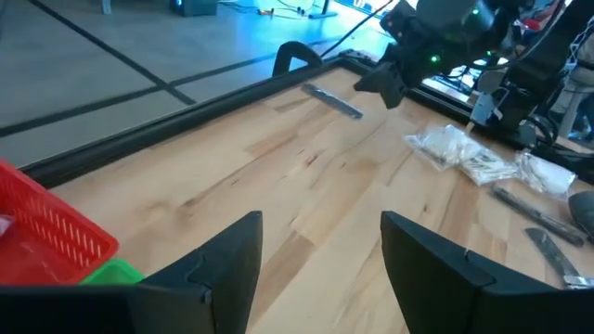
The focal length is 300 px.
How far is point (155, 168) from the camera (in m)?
0.331
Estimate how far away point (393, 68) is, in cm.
38.6
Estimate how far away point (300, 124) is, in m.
0.468
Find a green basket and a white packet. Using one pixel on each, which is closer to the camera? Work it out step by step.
Green basket: pixel (116, 273), depth ≈ 18.5 cm
White packet: pixel (442, 144), depth ≈ 47.5 cm
Compare the depths: 18.5 < 47.5
Closer to the camera: green basket
